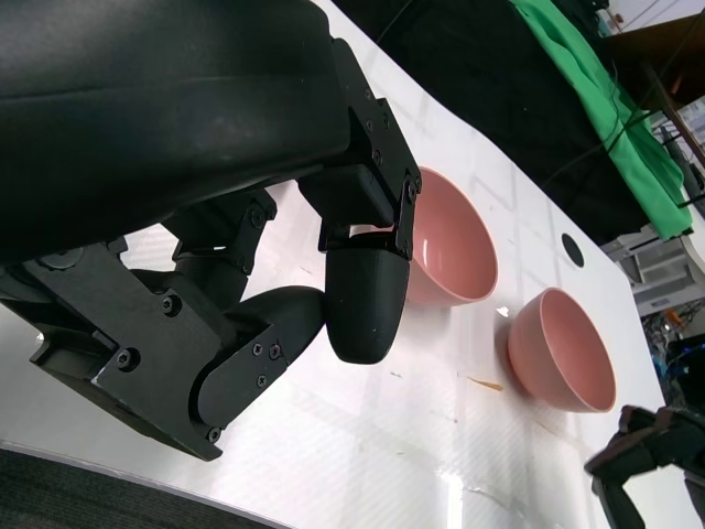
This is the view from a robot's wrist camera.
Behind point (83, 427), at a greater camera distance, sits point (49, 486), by 487 mm.
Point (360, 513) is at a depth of 253 mm.
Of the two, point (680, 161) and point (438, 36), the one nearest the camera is point (438, 36).
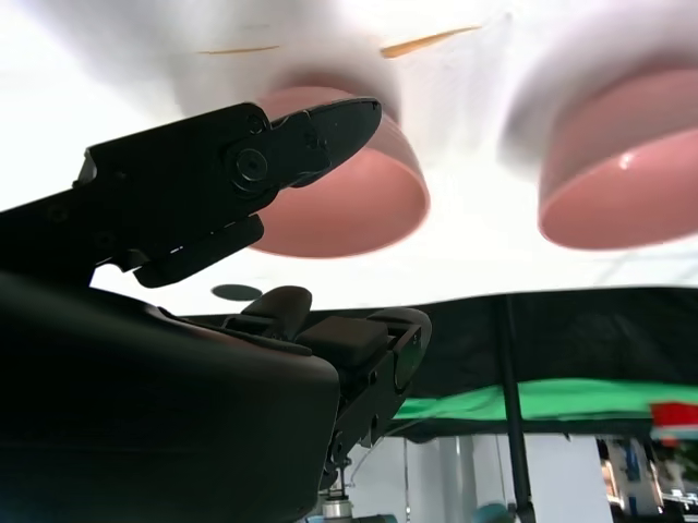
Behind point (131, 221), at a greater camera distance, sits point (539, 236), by 328 mm.
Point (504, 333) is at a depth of 741 mm.
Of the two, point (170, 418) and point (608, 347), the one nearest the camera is point (170, 418).
